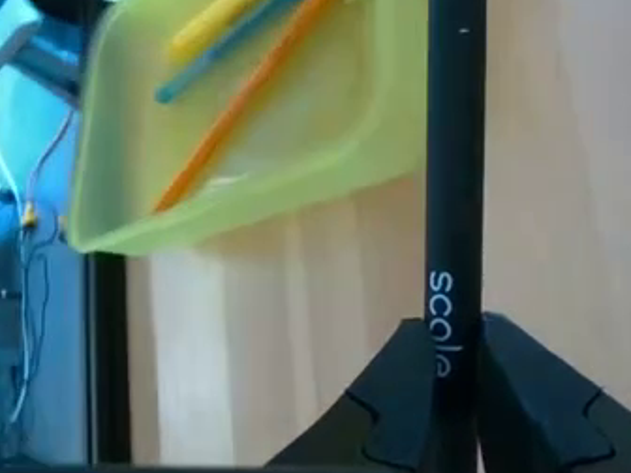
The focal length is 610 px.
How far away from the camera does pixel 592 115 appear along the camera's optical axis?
178 millimetres

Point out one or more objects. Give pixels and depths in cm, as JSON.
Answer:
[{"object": "black pen", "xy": [453, 124], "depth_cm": 9.3}, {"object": "yellow-green supply box", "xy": [237, 89], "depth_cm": 31.1}, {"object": "barrel", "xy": [447, 306], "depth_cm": 9.4}]

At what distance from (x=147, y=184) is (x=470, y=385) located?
0.305 meters

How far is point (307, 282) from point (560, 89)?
129mm

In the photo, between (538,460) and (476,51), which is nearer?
(538,460)

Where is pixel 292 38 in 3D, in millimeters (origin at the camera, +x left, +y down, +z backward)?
(10, -89, -276)

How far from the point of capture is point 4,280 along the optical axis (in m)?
3.105

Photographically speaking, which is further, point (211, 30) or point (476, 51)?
point (211, 30)

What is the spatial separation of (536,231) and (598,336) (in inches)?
1.49

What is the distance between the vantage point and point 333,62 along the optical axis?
10.38 inches

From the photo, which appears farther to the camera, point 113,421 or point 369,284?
point 113,421

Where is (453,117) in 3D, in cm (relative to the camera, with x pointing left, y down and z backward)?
(-2.2, -1.9, -9.3)

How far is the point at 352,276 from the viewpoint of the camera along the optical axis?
0.244 m

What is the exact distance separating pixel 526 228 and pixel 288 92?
0.138m

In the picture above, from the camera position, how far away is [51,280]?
2729 millimetres

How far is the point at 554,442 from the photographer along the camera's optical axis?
0.199 feet

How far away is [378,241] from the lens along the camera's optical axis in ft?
0.773

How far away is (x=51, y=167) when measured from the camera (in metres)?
2.819
